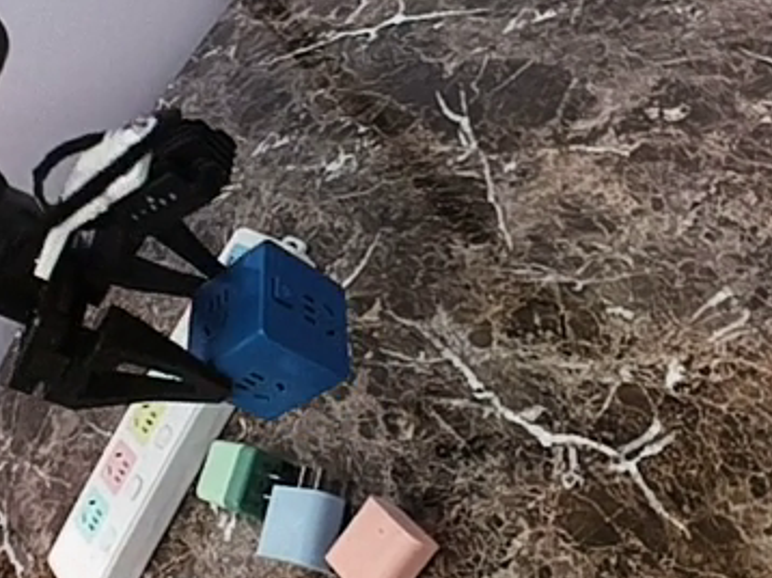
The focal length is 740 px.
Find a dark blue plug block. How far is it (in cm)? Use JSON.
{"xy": [266, 326], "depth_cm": 32.1}
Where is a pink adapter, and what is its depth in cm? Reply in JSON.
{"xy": [382, 553], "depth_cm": 34.1}
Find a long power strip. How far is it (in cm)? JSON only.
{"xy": [123, 512], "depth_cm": 44.2}
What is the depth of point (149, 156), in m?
0.254
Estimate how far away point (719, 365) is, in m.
0.336
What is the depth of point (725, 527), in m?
0.296
